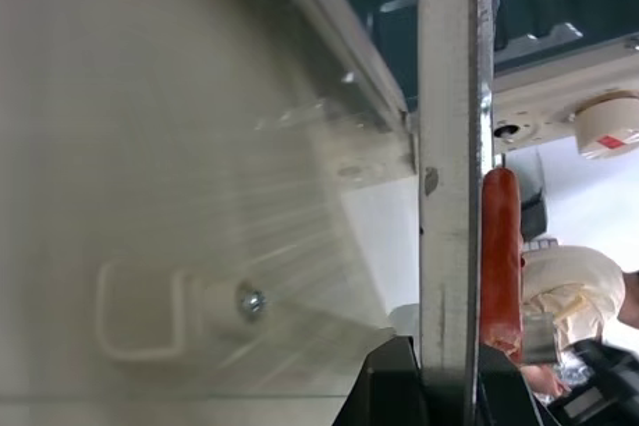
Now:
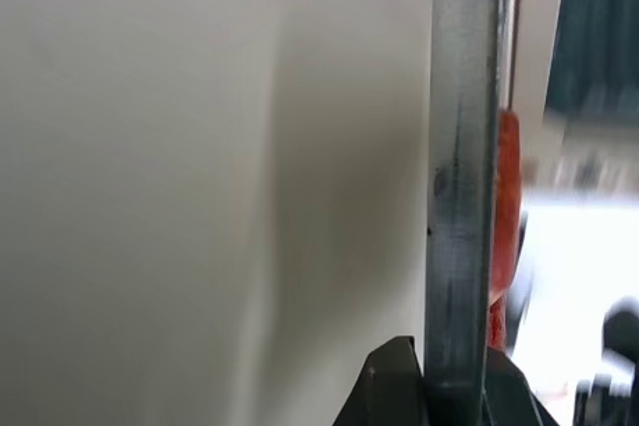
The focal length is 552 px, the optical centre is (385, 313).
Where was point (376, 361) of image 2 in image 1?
on the gripper
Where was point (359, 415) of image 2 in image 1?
on the gripper
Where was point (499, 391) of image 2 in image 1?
on the gripper
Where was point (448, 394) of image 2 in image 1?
on the gripper
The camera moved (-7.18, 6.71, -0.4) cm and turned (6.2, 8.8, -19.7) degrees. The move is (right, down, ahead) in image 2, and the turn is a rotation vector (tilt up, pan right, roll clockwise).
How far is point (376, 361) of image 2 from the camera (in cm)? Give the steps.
Match in image 1: it moves with the camera, so can't triangulate
Depth ≈ 8.0 cm
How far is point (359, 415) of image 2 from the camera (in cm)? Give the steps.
Match in image 1: it moves with the camera, so can't triangulate
Depth ≈ 7.2 cm
